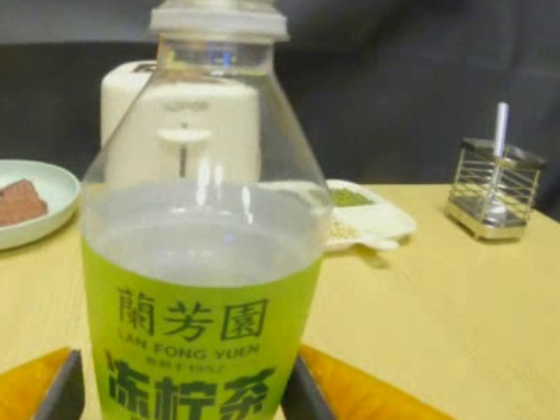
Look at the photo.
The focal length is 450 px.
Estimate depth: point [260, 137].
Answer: 0.101 m
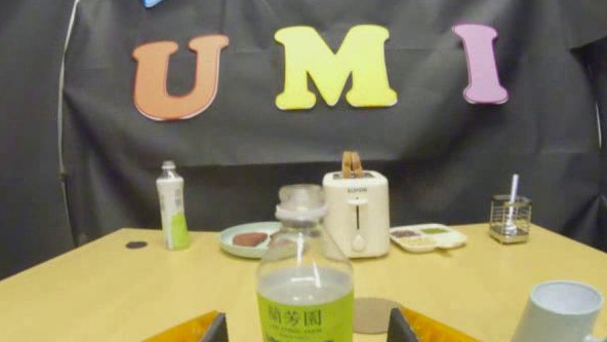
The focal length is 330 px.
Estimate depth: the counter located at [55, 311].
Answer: 0.298 m
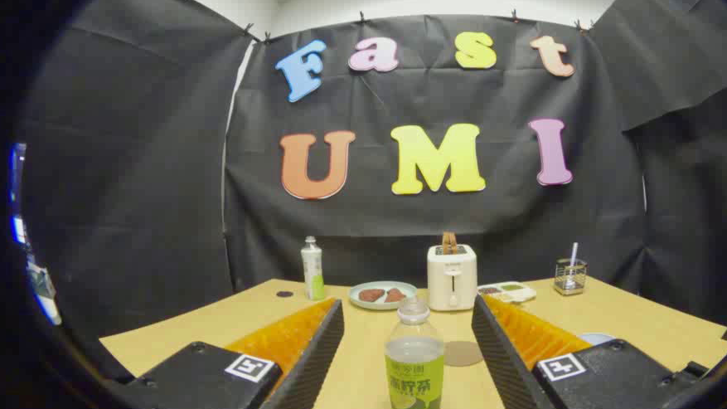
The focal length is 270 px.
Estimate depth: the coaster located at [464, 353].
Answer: 0.371 m
